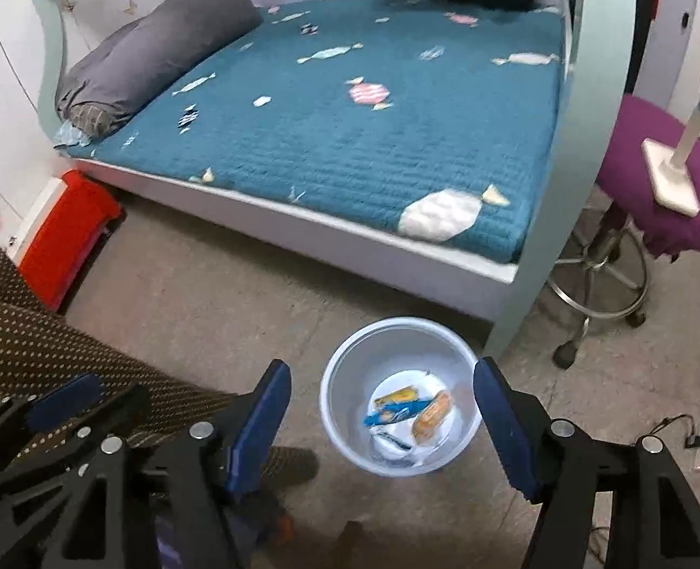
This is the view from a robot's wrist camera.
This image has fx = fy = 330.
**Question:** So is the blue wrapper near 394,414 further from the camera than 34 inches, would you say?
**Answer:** No.

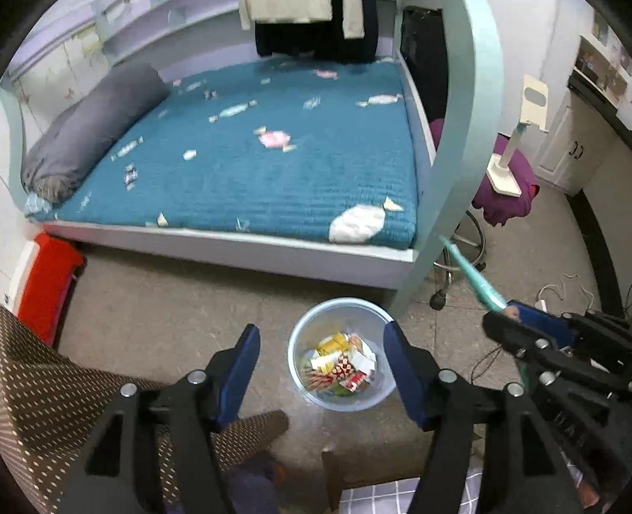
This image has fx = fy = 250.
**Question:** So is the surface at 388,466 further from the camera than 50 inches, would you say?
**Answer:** No.

